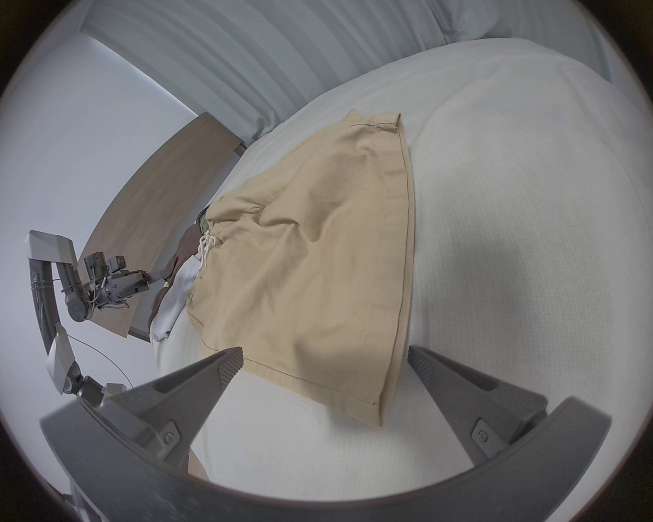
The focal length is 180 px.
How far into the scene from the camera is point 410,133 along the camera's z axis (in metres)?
0.171

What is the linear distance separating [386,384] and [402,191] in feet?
0.471

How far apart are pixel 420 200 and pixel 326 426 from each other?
176mm

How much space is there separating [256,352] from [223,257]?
0.226 m

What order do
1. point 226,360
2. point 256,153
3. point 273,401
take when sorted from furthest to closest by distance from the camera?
1. point 256,153
2. point 273,401
3. point 226,360

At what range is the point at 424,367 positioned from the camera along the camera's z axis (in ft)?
0.230

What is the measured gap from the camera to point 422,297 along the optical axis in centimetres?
9.8

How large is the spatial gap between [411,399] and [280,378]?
0.334ft

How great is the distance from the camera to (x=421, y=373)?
0.236 ft

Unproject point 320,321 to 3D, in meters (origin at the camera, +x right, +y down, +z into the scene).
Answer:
(-0.004, 0.046, 0.134)

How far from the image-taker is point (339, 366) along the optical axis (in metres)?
0.108

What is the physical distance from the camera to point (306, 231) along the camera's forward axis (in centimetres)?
18.2

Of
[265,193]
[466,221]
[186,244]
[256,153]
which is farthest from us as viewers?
[256,153]

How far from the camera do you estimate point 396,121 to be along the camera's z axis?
12.7cm

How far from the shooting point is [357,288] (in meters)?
0.128

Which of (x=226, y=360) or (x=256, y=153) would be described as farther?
(x=256, y=153)

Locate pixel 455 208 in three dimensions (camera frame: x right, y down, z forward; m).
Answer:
(0.091, -0.037, 0.107)

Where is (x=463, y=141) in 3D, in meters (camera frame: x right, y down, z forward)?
(0.129, -0.112, 0.122)

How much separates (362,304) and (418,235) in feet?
0.205

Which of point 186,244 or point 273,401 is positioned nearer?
point 273,401

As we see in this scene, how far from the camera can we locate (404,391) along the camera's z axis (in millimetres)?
80

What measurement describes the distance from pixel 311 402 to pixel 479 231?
6.30 inches

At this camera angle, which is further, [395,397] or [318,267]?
[318,267]
